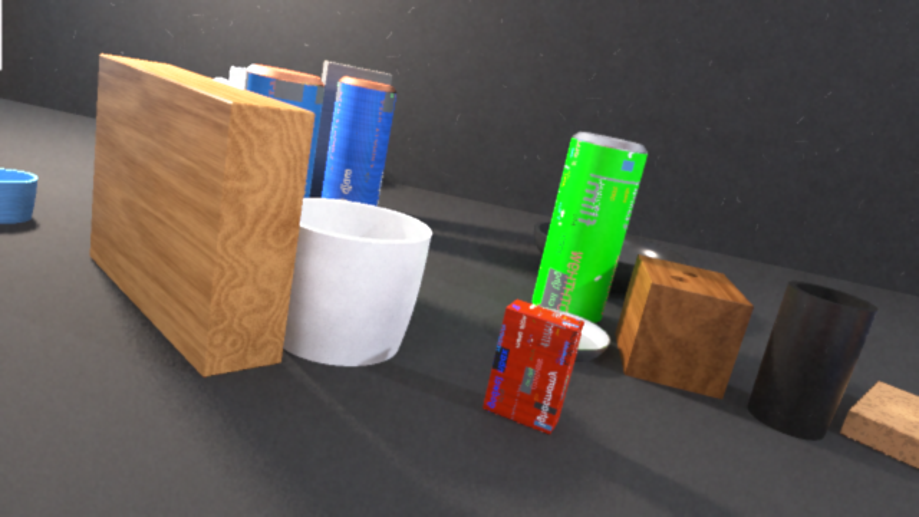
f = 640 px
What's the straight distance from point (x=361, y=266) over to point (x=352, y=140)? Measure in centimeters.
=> 28.6
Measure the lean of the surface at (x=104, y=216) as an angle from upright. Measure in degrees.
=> 0
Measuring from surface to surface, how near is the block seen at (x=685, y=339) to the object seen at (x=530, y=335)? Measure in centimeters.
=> 9.3
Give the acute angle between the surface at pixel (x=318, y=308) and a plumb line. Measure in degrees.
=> 5
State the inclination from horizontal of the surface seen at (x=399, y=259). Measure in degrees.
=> 89
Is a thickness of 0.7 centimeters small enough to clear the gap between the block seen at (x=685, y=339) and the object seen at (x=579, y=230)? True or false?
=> true
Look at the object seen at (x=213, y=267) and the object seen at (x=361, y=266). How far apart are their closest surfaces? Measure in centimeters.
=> 0.4
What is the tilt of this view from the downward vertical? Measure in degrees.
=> 75
